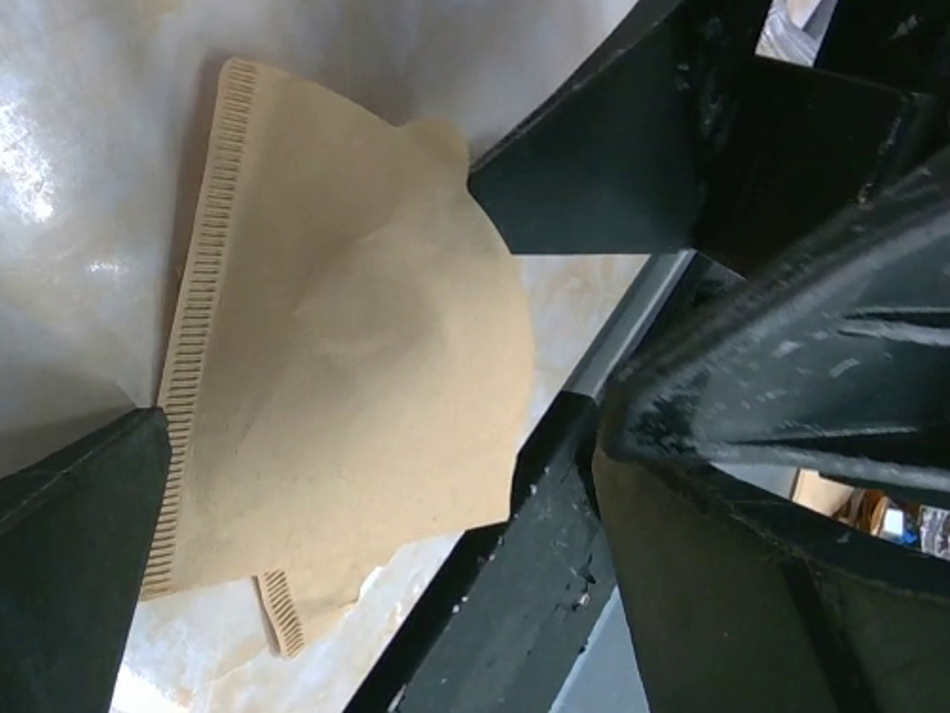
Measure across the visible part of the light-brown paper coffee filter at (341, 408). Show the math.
Real size: about 11.3 cm
Opposite edges: (310, 571), (395, 128)
Size in the image = sqrt((395 - 310)^2 + (571 - 128)^2) = 451 px
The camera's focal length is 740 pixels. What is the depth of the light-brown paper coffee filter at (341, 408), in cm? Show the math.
Depth = focal length * real size / size in the image = 740 * 11.3 / 451 = 18.5 cm
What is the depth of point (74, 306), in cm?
13.5
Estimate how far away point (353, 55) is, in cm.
17.1
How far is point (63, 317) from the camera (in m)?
0.133
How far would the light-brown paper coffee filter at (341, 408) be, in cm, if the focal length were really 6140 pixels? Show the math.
Depth = focal length * real size / size in the image = 6140 * 11.3 / 451 = 153.8 cm
